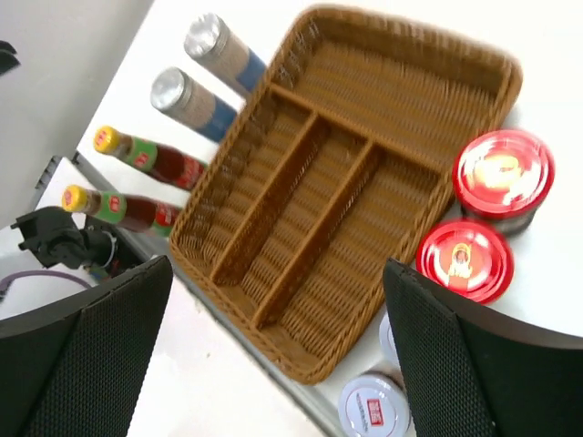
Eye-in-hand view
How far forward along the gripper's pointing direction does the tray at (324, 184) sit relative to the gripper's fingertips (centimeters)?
Approx. 25.6 centimetres
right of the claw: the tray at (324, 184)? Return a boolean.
True
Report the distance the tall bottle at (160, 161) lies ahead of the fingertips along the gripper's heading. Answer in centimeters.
Approx. 27.5 centimetres
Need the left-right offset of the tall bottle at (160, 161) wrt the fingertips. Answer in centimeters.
Left: 16.7 centimetres
